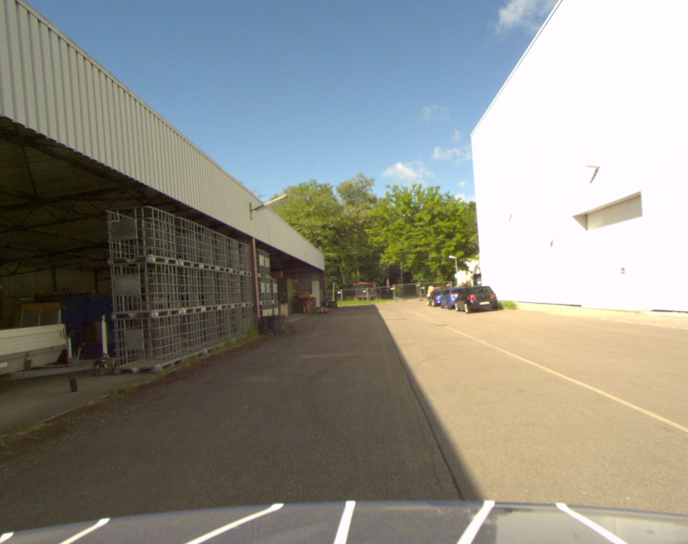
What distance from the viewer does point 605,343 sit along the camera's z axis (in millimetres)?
9941

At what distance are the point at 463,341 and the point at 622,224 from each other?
378 inches

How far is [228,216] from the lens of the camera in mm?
13525

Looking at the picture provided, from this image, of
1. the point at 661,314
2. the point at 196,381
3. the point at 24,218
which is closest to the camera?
the point at 196,381

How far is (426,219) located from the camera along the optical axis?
50.7 meters

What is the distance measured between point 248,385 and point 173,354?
385 cm

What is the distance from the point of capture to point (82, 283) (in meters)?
27.3

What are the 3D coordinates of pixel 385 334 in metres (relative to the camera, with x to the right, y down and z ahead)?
(1.58, 2.35, 15.20)

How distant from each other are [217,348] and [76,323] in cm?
349

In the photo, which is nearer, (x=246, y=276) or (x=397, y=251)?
(x=246, y=276)

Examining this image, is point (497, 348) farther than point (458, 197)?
No

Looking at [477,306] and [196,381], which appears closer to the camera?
[196,381]

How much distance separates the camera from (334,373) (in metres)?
8.59

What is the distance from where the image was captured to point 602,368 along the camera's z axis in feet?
24.8

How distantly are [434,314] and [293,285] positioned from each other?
13485 millimetres

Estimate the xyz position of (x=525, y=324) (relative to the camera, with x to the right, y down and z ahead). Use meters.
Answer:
(7.07, 2.05, 15.76)

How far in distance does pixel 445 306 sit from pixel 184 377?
2297 cm

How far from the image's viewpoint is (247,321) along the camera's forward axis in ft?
52.3

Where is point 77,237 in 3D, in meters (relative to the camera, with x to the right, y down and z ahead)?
(-11.96, -1.50, 18.83)

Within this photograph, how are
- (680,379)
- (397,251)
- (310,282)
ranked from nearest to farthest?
(680,379) < (310,282) < (397,251)

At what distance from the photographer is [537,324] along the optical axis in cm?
1533

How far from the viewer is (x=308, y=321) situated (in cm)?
2402

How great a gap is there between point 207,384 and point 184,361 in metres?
2.27
